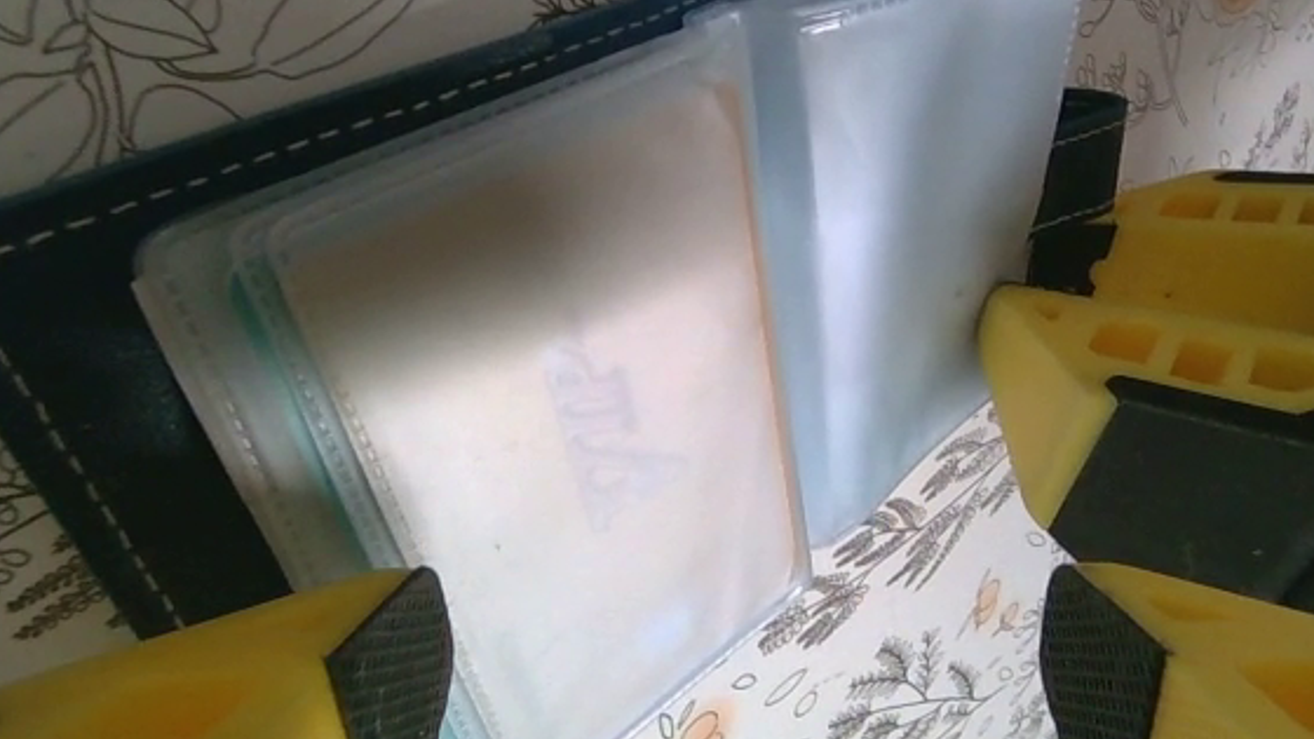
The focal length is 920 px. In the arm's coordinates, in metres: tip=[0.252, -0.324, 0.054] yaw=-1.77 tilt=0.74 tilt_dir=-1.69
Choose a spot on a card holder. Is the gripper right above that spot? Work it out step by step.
Card holder: pixel (64, 390)
Where the gripper would land: (607, 502)
Error right in the picture ≈ -0.047 m
Error up in the picture ≈ 0.030 m
Picture right, in the arm's axes = (cos(yaw), sin(yaw)) = (cos(-1.77), sin(-1.77)) = (-0.198, -0.980)
Picture up, in the arm's axes = (-sin(yaw), cos(yaw)) = (0.980, -0.198)
Move = error right × picture right + error up × picture up = -0.047 × (-0.198, -0.980) + 0.030 × (0.980, -0.198) = (0.039, 0.040) m
Target = tip + move = (0.252, -0.324) + (0.039, 0.040) = (0.291, -0.284) m
Distance to move = √(0.039² + 0.040²) = 0.056 m
Lined up (within 0.02 m)? 0.056 ≥ 0.02, so no
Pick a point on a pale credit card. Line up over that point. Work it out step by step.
Pale credit card: pixel (536, 390)
Where the gripper would land: (607, 502)
Error right in the picture ≈ -0.008 m
Error up in the picture ≈ 0.019 m
Picture right, in the arm's axes = (cos(yaw), sin(yaw)) = (cos(-1.77), sin(-1.77)) = (-0.198, -0.980)
Picture up, in the arm's axes = (-sin(yaw), cos(yaw)) = (0.980, -0.198)
Move = error right × picture right + error up × picture up = -0.008 × (-0.198, -0.980) + 0.019 × (0.980, -0.198) = (0.020, 0.004) m
Target = tip + move = (0.252, -0.324) + (0.020, 0.004) = (0.272, -0.320) m
Distance to move = √(0.020² + 0.004²) = 0.02040 m
Lined up to begin with (within 0.02 m)? 0.02040 ≥ 0.02, so no
